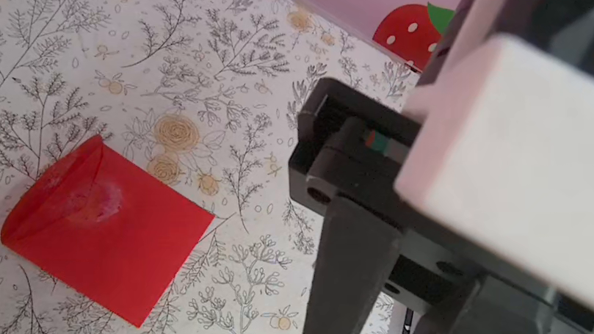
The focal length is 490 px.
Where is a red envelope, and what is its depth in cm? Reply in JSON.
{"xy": [95, 222], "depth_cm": 37.9}
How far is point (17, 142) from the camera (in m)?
0.384
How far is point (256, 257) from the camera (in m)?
0.419
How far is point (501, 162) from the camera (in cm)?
5.5
